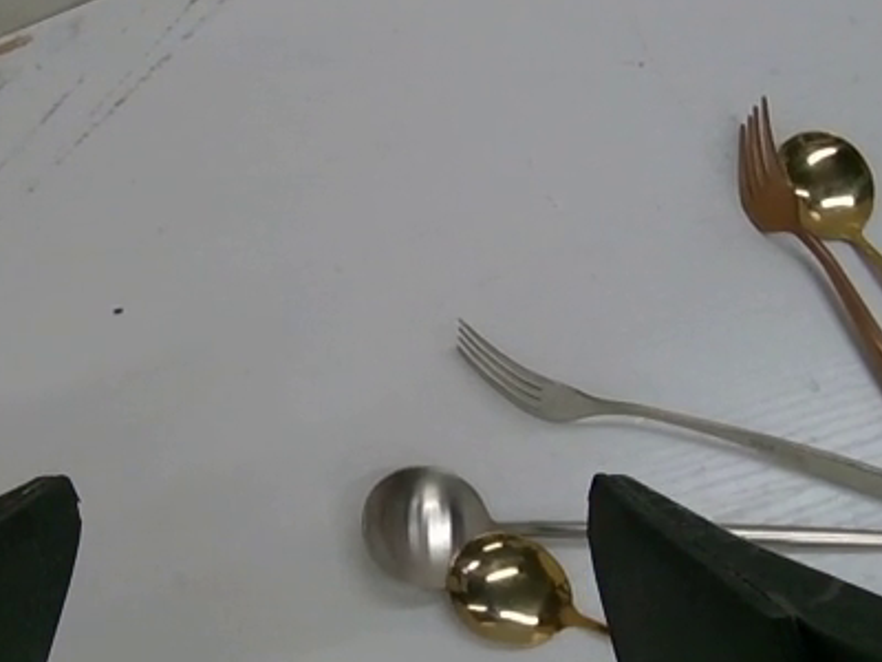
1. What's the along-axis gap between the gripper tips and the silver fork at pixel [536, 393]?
14.3 centimetres
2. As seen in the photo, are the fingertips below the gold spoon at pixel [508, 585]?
No
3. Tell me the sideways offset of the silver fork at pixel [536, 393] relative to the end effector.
Right 7.9 centimetres
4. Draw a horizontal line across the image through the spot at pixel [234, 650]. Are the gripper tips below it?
No
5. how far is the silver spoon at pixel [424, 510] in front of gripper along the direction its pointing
9.1 centimetres
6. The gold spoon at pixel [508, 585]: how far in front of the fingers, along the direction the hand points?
6.1 centimetres
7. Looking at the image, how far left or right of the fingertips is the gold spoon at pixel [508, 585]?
Right 5.9 centimetres
